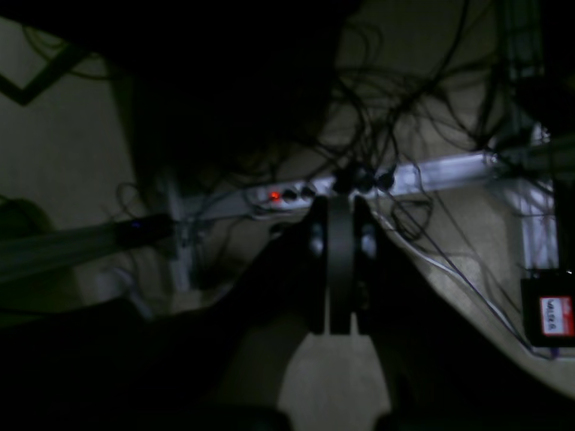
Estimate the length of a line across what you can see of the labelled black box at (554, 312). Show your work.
Physical size: about 13.8 cm
Edges: (551, 274), (557, 346)
Size in pixels = sqrt((557 - 551)^2 + (346 - 274)^2) = 72 px
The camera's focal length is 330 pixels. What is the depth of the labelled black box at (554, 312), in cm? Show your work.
Distance from the camera = focal length * physical size / size in pixels = 330 * 13.8 / 72 = 63.2 cm
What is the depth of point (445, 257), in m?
0.721
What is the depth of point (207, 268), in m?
0.810
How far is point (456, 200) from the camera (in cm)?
70.0
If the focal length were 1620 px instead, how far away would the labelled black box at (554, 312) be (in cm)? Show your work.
Distance from the camera = focal length * physical size / size in pixels = 1620 * 13.8 / 72 = 310.5 cm
